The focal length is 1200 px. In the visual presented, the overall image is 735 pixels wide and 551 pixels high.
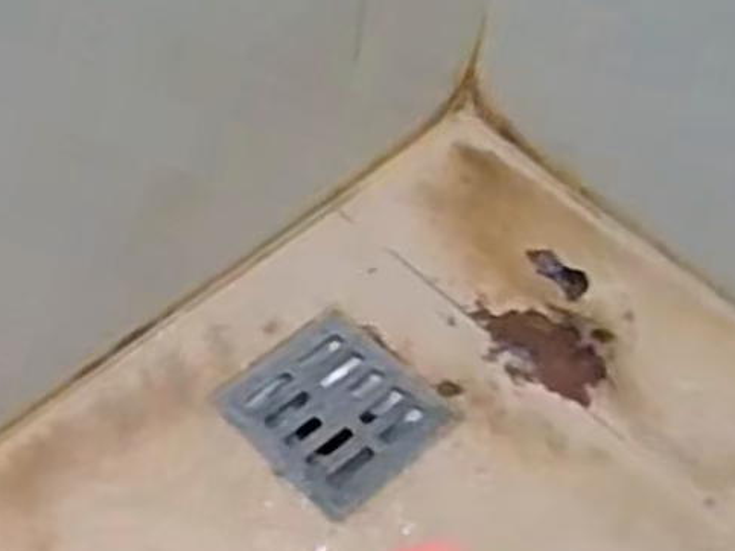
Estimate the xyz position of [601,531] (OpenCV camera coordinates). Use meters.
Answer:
(0.120, 0.133, 0.641)

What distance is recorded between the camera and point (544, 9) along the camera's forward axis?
2.470 ft

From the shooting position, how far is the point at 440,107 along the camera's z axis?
2.595ft

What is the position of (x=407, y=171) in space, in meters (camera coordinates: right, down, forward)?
(0.024, -0.067, 0.783)

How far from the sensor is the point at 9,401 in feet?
2.002

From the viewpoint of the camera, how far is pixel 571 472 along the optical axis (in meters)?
0.658

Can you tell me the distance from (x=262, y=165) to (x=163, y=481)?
184mm

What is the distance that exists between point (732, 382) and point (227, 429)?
28.5cm

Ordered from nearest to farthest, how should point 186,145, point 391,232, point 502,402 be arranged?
point 186,145, point 502,402, point 391,232

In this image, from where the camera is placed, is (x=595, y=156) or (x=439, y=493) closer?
(x=439, y=493)

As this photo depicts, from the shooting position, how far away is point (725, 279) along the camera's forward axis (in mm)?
734

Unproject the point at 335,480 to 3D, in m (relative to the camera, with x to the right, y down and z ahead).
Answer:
(-0.017, 0.108, 0.635)

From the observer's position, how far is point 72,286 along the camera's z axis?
0.608 metres

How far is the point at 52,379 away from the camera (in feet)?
2.064

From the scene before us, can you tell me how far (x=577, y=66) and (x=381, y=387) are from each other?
236 millimetres

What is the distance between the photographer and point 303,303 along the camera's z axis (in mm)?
710

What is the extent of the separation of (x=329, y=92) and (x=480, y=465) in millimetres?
221

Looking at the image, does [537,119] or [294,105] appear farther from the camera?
[537,119]

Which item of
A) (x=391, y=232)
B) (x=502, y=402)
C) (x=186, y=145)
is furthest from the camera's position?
(x=391, y=232)

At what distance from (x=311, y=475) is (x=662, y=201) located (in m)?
0.280

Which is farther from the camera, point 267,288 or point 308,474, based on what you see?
point 267,288

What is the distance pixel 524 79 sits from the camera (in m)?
0.775

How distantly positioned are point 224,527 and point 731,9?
0.397 meters
